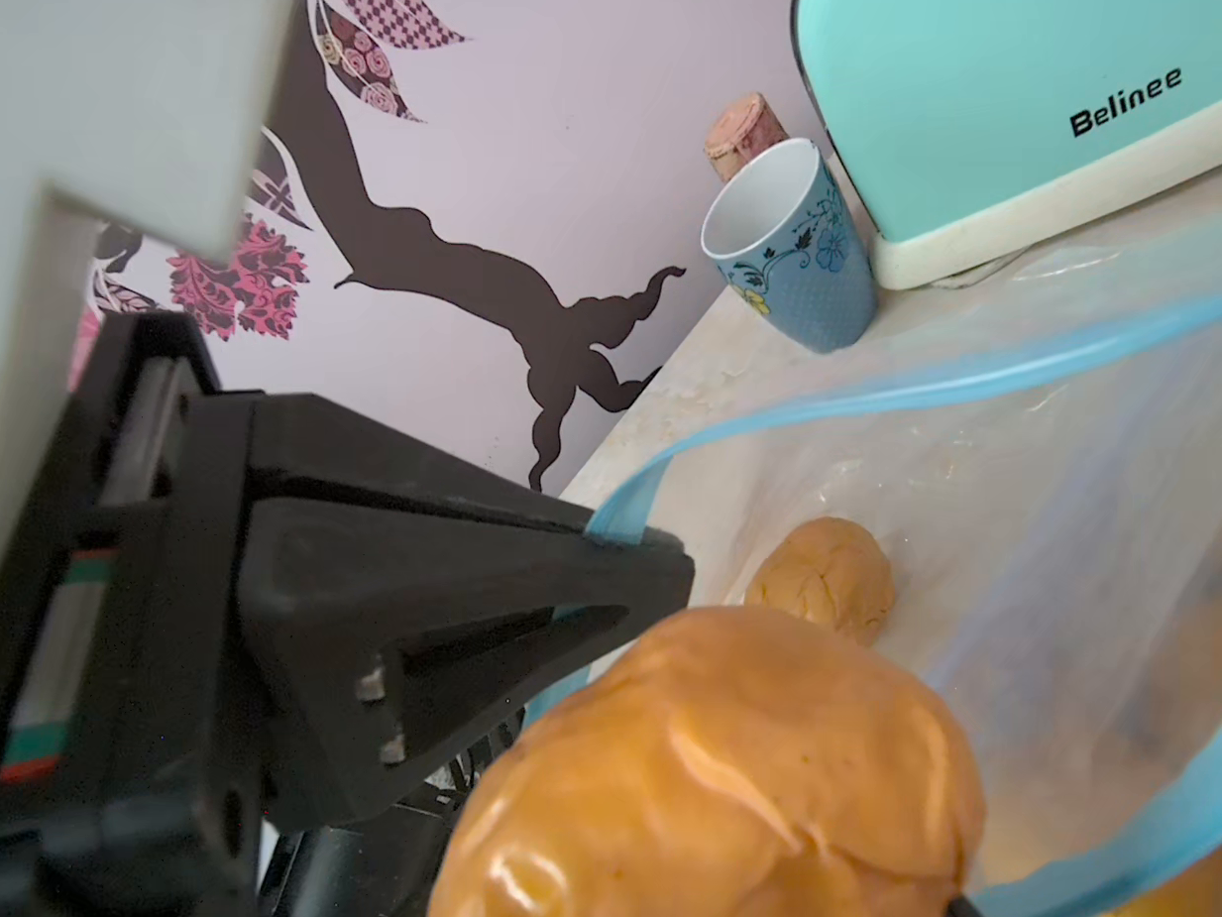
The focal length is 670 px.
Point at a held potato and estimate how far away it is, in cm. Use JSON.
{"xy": [701, 857], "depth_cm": 7.3}
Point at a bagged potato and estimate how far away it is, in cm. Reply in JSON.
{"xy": [824, 575], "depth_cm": 26.1}
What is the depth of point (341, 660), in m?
0.104
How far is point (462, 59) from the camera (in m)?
0.464
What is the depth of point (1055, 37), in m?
0.289
